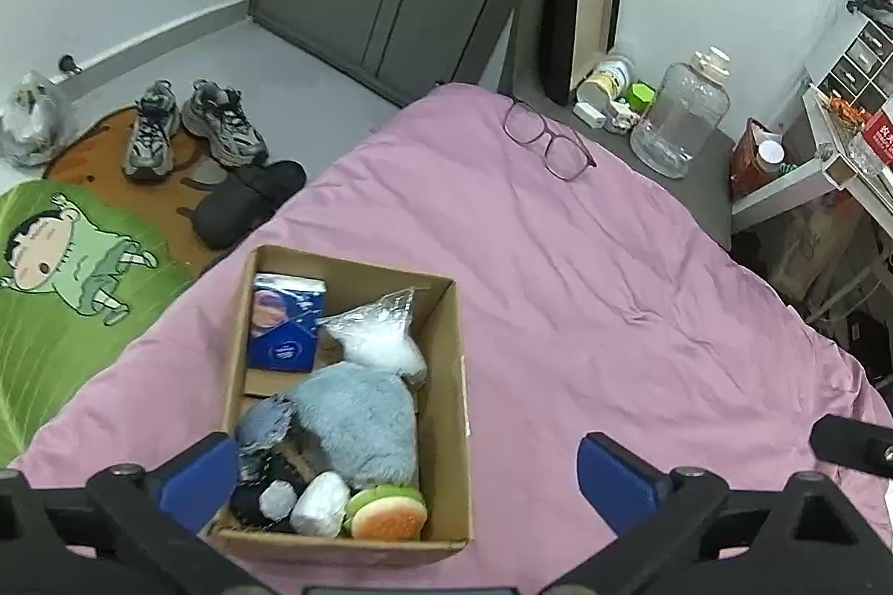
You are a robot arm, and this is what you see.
Which of these is closer to the viewer: the cardboard box at (442, 416) or the pink cloth? Answer in a sentence.
The cardboard box is closer.
Before the grasp: does the grey plush at (359, 413) fit within a 5 cm grip aperture?
nope
